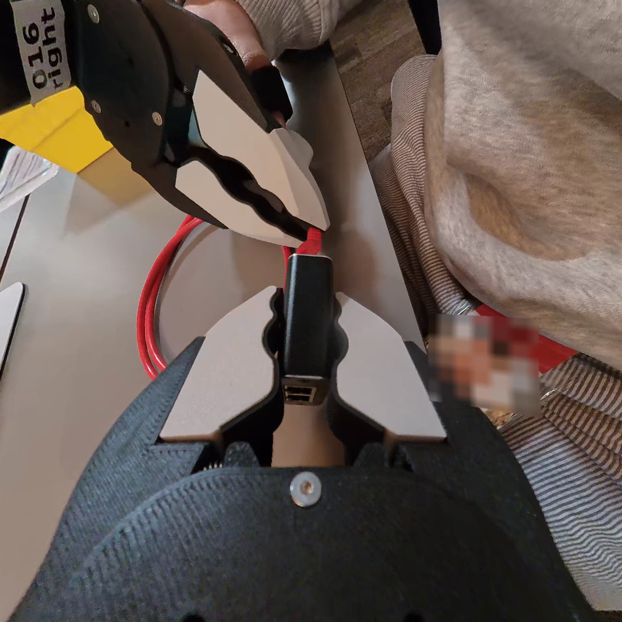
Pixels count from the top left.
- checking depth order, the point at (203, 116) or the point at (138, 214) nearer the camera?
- The point at (203, 116)
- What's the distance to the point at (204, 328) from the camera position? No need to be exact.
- 20 centimetres
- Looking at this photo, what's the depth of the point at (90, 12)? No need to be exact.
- 12 centimetres
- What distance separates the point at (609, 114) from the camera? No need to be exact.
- 11 centimetres
